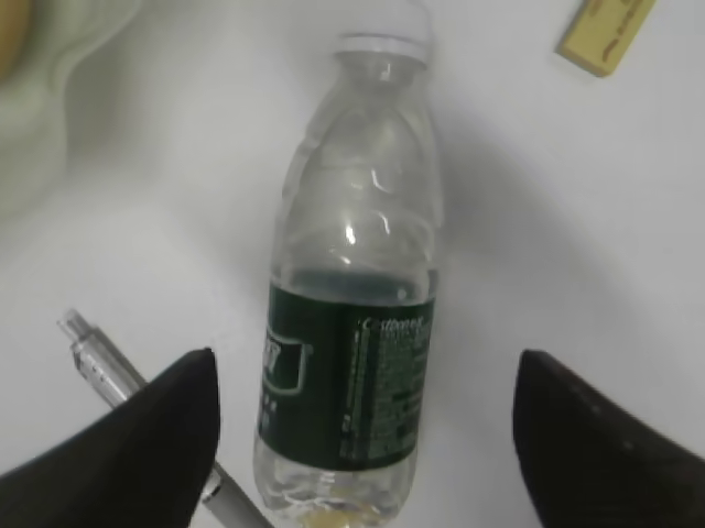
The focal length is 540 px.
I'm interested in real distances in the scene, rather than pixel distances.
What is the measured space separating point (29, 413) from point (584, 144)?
0.25 meters

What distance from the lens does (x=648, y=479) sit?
71 mm

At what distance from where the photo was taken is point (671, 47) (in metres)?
0.21

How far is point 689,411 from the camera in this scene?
231mm

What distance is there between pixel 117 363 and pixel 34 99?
0.349 feet

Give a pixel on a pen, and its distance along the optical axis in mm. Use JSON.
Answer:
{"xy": [105, 370], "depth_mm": 219}

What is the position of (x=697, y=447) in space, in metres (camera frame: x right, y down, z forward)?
(0.148, 0.087, 0.234)

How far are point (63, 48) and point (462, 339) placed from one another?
0.19 m

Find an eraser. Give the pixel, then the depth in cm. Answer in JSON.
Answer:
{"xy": [606, 33], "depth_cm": 19.8}

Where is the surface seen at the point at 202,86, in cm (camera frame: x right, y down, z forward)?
(-5.8, -6.1, 21.1)

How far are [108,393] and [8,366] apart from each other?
45mm

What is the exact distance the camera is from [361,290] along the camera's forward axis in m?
0.17

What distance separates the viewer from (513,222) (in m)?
0.22

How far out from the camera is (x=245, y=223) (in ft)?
0.72

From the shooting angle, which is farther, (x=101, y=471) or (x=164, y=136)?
(x=164, y=136)

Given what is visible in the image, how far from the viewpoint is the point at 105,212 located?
0.22 meters

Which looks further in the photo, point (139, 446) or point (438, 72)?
point (438, 72)

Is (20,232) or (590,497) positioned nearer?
(590,497)

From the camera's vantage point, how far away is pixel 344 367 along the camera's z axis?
0.554ft
